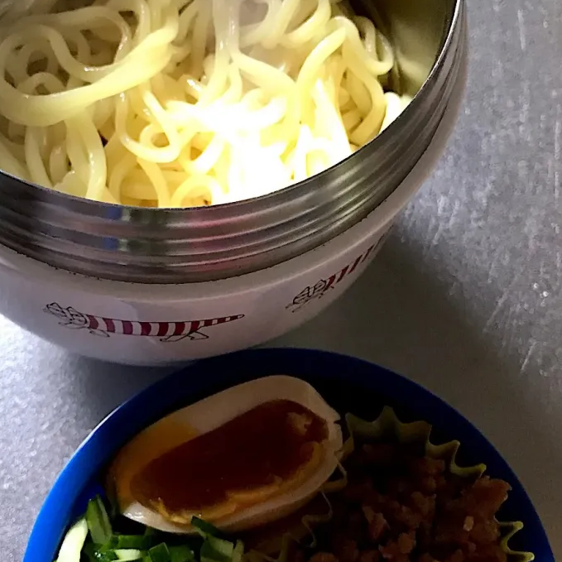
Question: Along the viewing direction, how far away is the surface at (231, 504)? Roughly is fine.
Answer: 12 inches

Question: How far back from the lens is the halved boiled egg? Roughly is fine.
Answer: 12 inches

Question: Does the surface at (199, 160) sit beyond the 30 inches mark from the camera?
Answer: No

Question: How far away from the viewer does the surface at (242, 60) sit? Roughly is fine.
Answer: 12 inches

